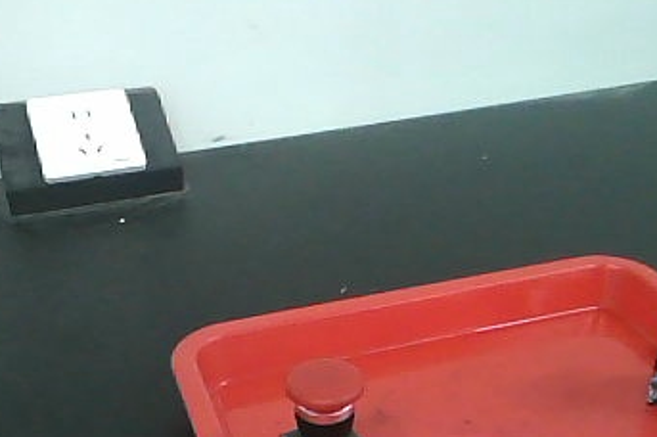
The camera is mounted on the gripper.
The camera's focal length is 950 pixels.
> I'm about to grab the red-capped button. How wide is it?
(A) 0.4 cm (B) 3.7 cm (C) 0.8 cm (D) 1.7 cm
(B) 3.7 cm
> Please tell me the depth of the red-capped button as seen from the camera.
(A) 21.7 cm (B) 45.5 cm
(B) 45.5 cm
